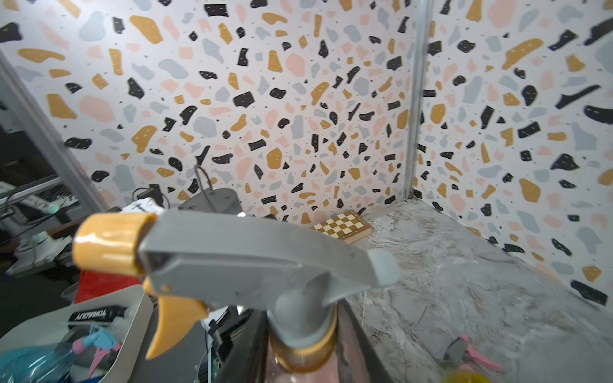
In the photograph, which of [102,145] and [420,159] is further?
[420,159]

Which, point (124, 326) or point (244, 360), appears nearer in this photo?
point (244, 360)

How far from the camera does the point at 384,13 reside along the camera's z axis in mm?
634

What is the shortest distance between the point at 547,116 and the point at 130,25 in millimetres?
944

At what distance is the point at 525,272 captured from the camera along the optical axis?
1.860 ft

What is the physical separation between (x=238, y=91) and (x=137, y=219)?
60.1 cm

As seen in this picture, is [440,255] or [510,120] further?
[440,255]

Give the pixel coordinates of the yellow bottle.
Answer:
(465, 377)

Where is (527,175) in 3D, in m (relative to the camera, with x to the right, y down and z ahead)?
(0.574, -0.035, 0.547)

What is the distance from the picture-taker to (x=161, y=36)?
19.41 inches

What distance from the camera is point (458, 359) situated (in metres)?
0.43

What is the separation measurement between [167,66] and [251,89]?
20.2 cm

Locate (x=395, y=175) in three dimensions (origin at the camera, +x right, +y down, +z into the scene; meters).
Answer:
(0.391, -0.058, 0.899)

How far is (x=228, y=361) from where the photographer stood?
6.4 cm

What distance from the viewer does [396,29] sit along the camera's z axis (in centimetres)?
66.1

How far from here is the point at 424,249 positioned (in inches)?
26.70

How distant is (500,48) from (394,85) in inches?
10.69

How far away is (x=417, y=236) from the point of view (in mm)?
725
